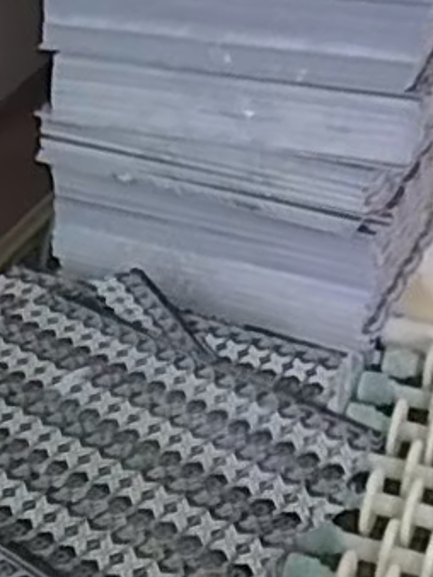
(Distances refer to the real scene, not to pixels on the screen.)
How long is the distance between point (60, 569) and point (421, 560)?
0.28 meters

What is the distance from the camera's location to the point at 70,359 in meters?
0.49

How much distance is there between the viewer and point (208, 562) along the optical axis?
0.39 metres

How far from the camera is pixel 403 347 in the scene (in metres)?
0.77

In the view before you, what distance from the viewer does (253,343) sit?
20.29 inches

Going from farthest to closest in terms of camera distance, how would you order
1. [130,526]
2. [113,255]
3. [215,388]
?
[113,255]
[215,388]
[130,526]

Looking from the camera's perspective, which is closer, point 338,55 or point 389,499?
point 338,55

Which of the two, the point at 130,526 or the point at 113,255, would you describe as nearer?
the point at 130,526

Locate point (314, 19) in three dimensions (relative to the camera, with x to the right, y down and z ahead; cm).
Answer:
(4.6, -12.7, 49.7)

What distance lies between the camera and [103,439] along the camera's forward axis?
1.467 feet

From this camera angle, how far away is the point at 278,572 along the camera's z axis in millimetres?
588

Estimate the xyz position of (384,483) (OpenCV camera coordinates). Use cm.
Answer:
(10.3, 12.1, 65.2)

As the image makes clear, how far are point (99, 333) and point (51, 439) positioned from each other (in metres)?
0.08

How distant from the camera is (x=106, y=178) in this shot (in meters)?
0.59

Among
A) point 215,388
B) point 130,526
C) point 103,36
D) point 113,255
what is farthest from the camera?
point 113,255

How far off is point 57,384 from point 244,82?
179mm

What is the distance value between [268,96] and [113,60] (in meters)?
0.09

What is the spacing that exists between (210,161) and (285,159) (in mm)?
43

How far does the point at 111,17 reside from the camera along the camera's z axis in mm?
532

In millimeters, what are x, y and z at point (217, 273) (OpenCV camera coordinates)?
(0, -8, 592)

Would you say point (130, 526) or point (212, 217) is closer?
point (130, 526)

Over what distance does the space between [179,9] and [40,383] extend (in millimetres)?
197

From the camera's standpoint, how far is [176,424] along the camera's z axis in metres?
0.45
